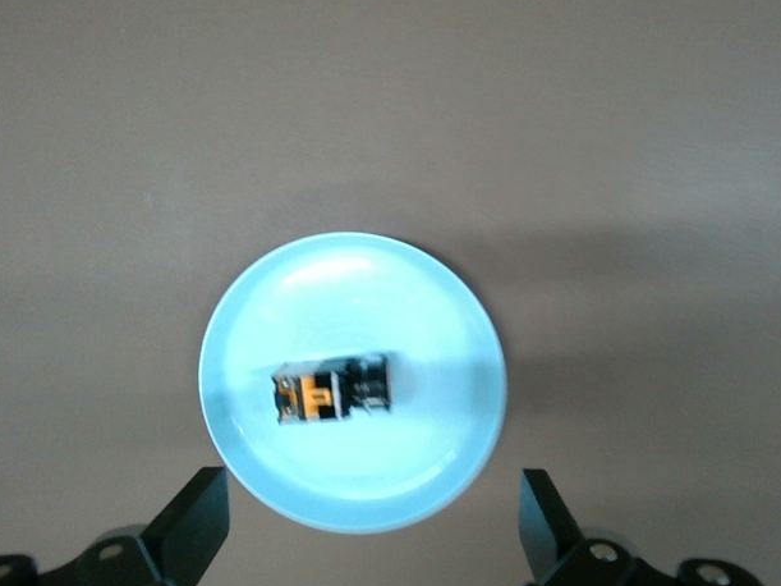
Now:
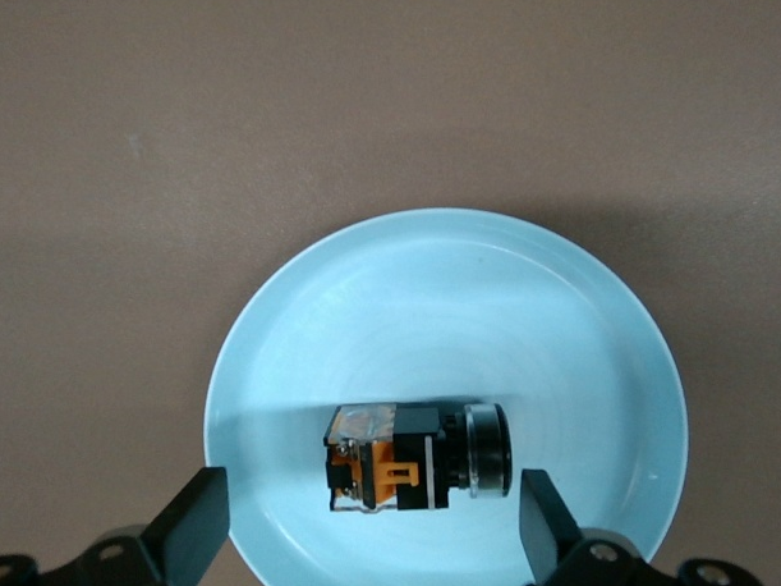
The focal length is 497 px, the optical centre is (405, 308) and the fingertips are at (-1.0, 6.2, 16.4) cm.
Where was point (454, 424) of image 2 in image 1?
[353, 365]
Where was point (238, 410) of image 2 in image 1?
[220, 368]
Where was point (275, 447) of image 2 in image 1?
[245, 391]
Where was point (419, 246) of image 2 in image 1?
[334, 257]
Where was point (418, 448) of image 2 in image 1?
[328, 379]
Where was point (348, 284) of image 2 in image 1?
[289, 283]
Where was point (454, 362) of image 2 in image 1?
[360, 331]
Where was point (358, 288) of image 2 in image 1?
[296, 286]
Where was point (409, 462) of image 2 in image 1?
[323, 388]
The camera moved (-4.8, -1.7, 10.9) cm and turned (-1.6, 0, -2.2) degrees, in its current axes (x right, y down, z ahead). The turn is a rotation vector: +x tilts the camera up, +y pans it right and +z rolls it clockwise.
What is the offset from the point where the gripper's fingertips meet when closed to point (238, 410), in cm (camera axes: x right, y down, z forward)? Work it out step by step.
Same point in image 1: (220, 368)
Lens distortion: small
With the camera's turn undone = (220, 368) rotated by (1.6, 0, 2.2) degrees = (219, 347)
Shift in y = 347 - 410 = -63 px
Pixels from centre = 347 - 308 = 39 px
Depth = (focal length * move down - pixels from centre * move ahead) / shift = (497 * (-1.7) - 39 * 10.9) / (-63) = (-844.9 - 425.1) / (-63) = -1270 / (-63) = 20.2 cm
Right of the camera = (x - centre x) * depth / focal length = (238 - 405) * 20.2 / 497 = -6.8 cm
Down from the camera = (y - centre y) * depth / focal length = (410 - 308) * 20.2 / 497 = 4.1 cm
Offset = (right, down, depth) - fingertips = (-6.8, 4.1, 20.2) - (-1.0, 6.2, 16.4) = (-5.8, -2.1, 3.8) cm
Between the fingers? no
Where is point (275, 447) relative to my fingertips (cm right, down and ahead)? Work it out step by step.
Same point in image 1: (245, 391)
Lens distortion: small
With the camera's turn undone = (245, 391) rotated by (1.6, 0, 2.2) degrees = (243, 371)
Shift in y = 371 - 447 = -76 px
Pixels from centre = 371 - 308 = 63 px
Depth = (focal length * move down - pixels from centre * move ahead) / shift = (497 * (-1.7) - 63 * 10.9) / (-76) = (-844.9 - 686.7) / (-76) = -1531.6 / (-76) = 20.2 cm
Right of the camera = (x - centre x) * depth / focal length = (275 - 405) * 20.2 / 497 = -5.3 cm
Down from the camera = (y - centre y) * depth / focal length = (447 - 308) * 20.2 / 497 = 5.6 cm
Offset = (right, down, depth) - fingertips = (-5.3, 5.6, 20.2) - (-1.0, 6.2, 16.4) = (-4.3, -0.6, 3.8) cm
Between the fingers? no
